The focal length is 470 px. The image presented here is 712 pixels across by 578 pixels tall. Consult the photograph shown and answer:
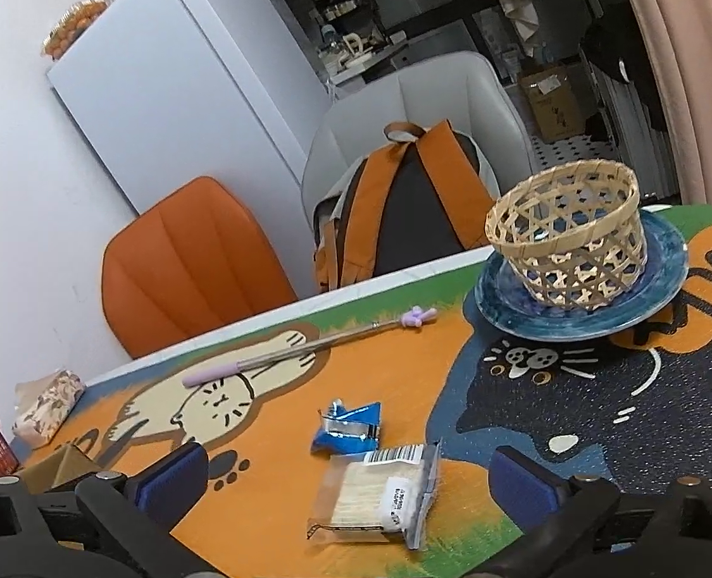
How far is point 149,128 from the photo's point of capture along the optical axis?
1105mm

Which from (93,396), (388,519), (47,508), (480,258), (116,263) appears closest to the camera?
(47,508)

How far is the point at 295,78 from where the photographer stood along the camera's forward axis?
1215 millimetres

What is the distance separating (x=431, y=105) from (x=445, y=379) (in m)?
0.594

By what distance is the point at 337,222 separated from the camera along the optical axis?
822 mm

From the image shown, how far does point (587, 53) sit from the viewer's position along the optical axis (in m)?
1.366

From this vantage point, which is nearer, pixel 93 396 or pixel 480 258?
pixel 480 258

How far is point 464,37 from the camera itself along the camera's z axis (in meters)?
2.739

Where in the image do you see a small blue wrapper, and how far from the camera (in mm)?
(348, 427), 304 mm

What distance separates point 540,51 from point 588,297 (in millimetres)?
2701

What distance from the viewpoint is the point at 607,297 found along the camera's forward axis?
279 mm

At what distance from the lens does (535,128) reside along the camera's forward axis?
8.542 ft

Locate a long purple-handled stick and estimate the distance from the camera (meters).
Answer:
(293, 351), 0.467 meters

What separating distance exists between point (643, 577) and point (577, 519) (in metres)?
0.021

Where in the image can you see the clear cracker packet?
[375, 503]

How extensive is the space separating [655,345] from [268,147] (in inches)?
39.44

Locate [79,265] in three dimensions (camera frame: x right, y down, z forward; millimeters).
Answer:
(-712, -76, 1075)

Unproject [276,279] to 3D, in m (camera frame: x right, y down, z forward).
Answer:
(-0.186, -0.024, 1.110)

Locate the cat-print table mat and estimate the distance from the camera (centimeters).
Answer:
(268, 538), 28.2 centimeters

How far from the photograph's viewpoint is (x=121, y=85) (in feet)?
3.424

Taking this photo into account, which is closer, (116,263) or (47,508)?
(47,508)

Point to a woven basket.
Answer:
[566,234]

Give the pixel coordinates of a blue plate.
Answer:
(661, 291)
